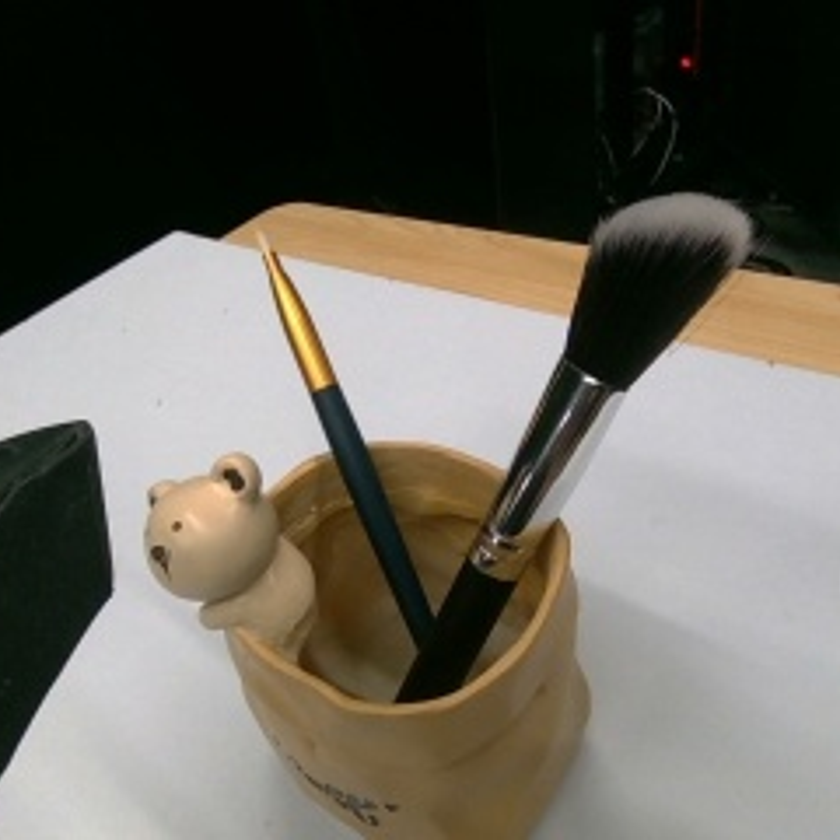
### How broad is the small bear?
2.2 cm

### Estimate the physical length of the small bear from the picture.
3.6 cm

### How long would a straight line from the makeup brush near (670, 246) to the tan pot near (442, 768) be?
10.3 cm

